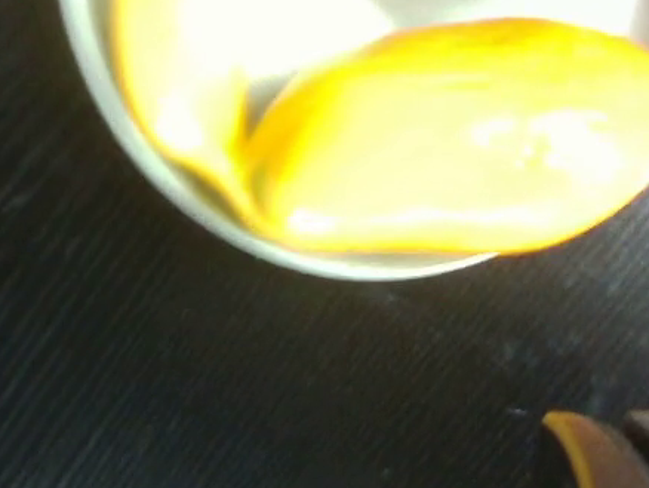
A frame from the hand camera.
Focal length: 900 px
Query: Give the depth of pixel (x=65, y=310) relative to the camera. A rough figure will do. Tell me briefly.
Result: Measured from the camera, pixel (x=65, y=310) is 0.26 metres away.
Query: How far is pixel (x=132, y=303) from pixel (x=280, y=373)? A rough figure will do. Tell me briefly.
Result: The 3D distance between pixel (x=132, y=303) and pixel (x=280, y=373) comes to 0.05 metres.
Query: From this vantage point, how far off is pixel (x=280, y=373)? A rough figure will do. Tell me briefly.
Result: Pixel (x=280, y=373) is at a depth of 0.28 metres.
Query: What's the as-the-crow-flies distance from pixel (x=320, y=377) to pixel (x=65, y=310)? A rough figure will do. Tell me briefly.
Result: A straight line from pixel (x=320, y=377) to pixel (x=65, y=310) would be 0.08 metres long.
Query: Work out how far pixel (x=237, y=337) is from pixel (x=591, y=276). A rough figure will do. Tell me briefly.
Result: distance from pixel (x=237, y=337) to pixel (x=591, y=276) is roughly 0.12 metres
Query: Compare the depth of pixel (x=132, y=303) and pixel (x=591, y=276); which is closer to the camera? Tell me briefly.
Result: Looking at pixel (x=132, y=303) and pixel (x=591, y=276), what sits nearer the lens is pixel (x=132, y=303).
